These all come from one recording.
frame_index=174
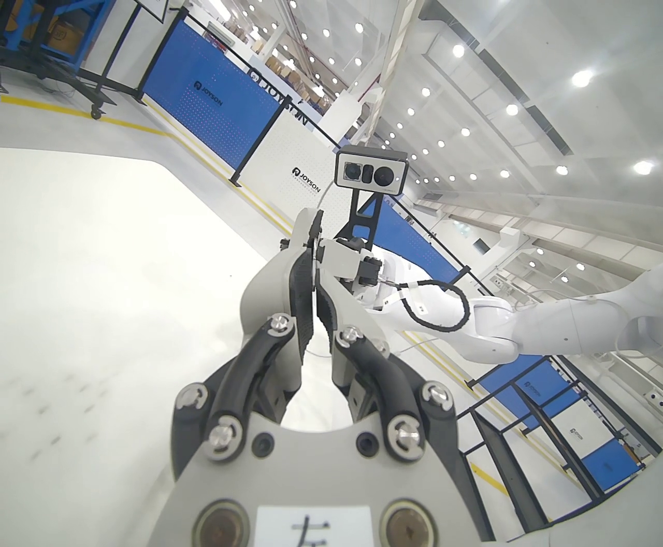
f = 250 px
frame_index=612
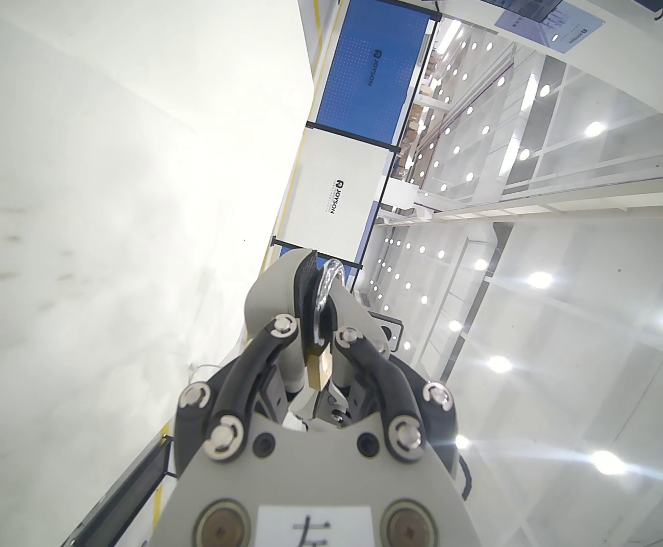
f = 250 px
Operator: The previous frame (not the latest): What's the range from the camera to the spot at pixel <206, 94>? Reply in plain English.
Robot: About 2.63 metres from the camera.
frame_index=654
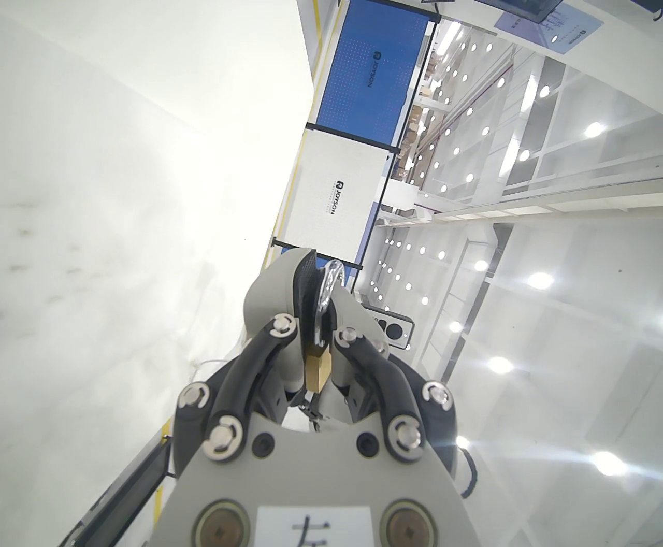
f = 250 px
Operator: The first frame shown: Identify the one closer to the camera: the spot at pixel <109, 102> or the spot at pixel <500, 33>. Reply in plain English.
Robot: The spot at pixel <109, 102> is the nearer one.
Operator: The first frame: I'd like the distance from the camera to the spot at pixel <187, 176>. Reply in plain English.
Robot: Its depth is about 2.31 metres.
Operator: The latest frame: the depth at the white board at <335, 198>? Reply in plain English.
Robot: It's 2.97 metres away.
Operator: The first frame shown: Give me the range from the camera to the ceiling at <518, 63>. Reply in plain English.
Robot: About 2.69 metres from the camera.
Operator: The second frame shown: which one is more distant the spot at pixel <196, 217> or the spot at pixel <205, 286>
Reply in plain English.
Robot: the spot at pixel <205, 286>
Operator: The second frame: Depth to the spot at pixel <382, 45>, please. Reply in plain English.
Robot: Looks like 2.51 metres.
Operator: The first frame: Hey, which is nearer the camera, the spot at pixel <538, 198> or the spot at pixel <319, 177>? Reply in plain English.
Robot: The spot at pixel <319, 177> is the nearer one.
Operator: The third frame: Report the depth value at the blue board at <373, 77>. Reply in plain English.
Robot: About 2.60 metres.
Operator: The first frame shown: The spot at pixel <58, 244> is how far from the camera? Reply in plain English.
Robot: 0.25 metres, roughly.
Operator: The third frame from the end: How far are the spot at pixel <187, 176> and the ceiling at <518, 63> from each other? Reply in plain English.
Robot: My estimate is 3.98 metres.
